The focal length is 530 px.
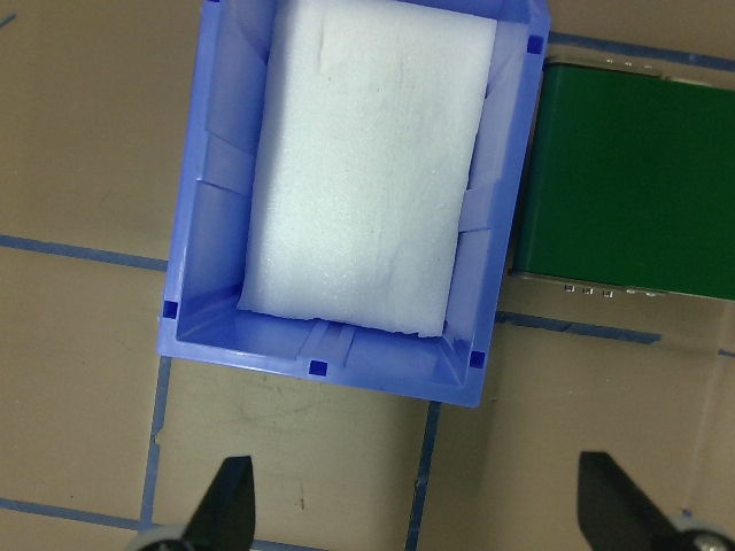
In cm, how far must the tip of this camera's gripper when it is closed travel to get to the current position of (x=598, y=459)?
5.3

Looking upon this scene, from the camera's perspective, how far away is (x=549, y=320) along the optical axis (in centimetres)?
46.0

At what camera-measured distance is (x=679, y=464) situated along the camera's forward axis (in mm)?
469

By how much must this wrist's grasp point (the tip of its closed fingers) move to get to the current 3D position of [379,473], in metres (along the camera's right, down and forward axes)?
(-0.005, 0.116, 0.312)

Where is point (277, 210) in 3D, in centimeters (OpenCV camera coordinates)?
(-7.4, -5.3, 42.3)

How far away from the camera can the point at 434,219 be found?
16.65 inches

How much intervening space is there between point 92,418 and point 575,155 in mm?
456

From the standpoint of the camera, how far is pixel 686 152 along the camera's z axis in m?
0.377

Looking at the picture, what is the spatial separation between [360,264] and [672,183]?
0.235 metres

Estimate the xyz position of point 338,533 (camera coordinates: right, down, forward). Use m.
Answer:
(-0.029, 0.229, 0.477)

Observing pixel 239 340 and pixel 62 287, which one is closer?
pixel 239 340

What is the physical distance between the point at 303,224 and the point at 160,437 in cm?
23.3

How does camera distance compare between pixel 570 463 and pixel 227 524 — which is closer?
pixel 227 524

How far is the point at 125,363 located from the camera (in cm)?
46.7

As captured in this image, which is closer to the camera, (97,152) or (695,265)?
(695,265)

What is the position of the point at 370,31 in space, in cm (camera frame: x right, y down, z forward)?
(0.0, -19.1, 41.4)

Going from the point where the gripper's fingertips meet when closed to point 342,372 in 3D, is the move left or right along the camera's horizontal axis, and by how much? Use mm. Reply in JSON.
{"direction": "left", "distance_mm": 29}

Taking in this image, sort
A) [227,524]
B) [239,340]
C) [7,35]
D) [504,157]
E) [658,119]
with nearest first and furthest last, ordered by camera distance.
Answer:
[227,524], [504,157], [239,340], [658,119], [7,35]

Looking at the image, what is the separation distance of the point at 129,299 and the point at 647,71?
0.446 m

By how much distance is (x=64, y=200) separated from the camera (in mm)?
457

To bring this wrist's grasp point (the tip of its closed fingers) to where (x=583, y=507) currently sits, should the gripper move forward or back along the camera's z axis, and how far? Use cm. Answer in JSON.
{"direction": "back", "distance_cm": 1.8}

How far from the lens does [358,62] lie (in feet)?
1.362

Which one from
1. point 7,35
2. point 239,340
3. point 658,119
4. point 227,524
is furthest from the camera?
point 7,35

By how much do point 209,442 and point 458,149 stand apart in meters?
0.330

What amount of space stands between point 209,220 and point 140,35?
0.211 metres

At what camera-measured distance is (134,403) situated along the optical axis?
0.470 meters

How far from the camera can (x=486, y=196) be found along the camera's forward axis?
342mm
